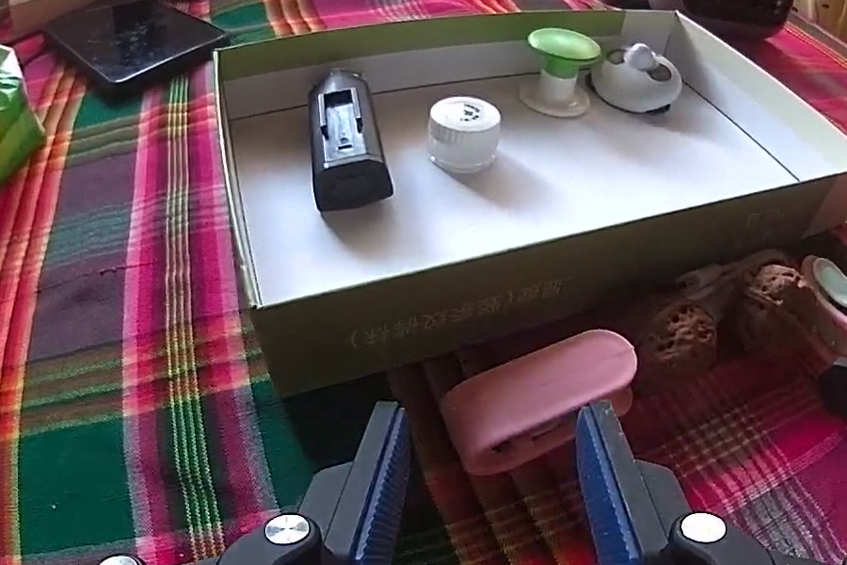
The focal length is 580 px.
Input: For grasp planning: is the width of the pink clip located at (540, 398) more than 2 inches?
Output: no
Input: Which side of the image would the black phone located at (135, 39) move toward on its way to the pink clip located at (540, 398), the left or the right?
Output: right
Input: is the white cap located at (461, 133) left or right of the shallow white box located at (821, 182) in this picture?
Output: left
Input: Which direction, right or left, gets the white dome located at (637, 77) over to the white cap located at (461, 133)?
Output: left
Input: which way does the black phone located at (135, 39) need to move to get to the green-topped spool located at (561, 67)? left or right?
Output: right
Input: The pink clip located at (540, 398) doesn't move. Which direction in the frame, up or down, does the shallow white box located at (821, 182) have to travel to reach it?
Output: down
